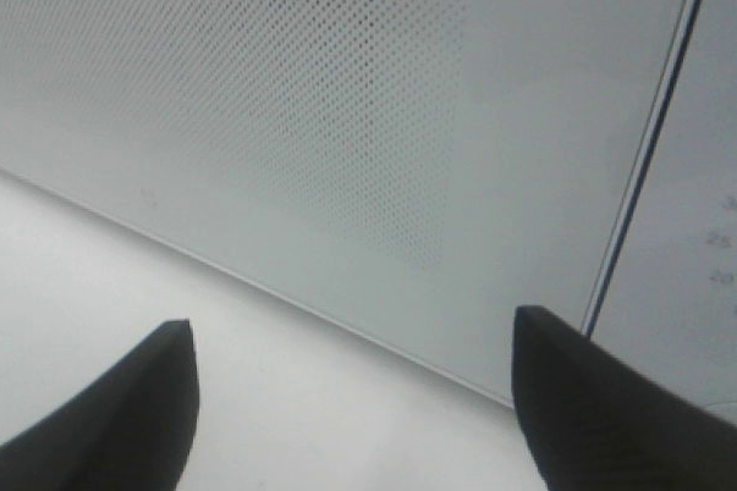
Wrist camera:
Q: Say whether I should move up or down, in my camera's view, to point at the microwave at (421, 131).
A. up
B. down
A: A. up
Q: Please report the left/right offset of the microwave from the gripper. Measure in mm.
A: 16mm right.
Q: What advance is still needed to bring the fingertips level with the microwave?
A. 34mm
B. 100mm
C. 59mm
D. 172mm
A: C. 59mm
